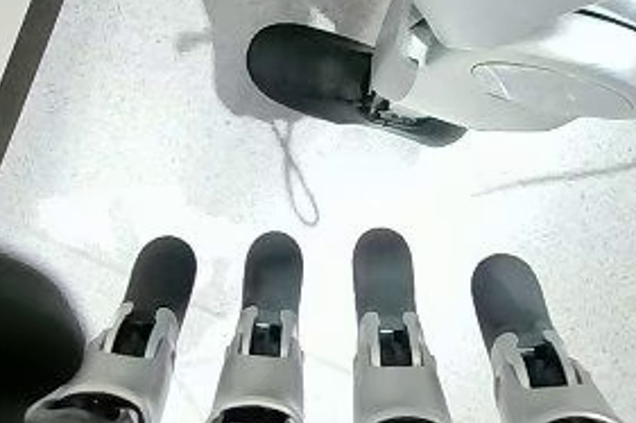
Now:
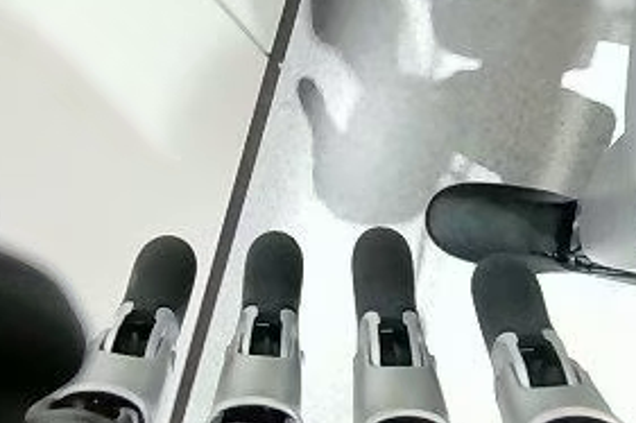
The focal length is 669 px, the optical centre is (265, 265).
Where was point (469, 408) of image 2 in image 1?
hidden
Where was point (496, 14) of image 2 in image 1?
out of view
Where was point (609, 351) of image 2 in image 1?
[395, 206]
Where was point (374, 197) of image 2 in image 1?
[200, 26]
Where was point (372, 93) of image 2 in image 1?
out of view
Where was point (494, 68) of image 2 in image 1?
out of view
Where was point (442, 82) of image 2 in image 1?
out of view
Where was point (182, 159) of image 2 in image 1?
out of view
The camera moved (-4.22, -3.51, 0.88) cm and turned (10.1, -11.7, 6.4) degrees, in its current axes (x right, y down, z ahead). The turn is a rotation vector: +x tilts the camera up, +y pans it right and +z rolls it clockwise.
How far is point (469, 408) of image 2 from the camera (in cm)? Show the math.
Same point in image 1: hidden, so can't triangulate
Depth ≈ 49.9 cm
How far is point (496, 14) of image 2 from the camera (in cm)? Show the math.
Same point in image 1: out of view, so can't triangulate
Depth ≈ 50.1 cm
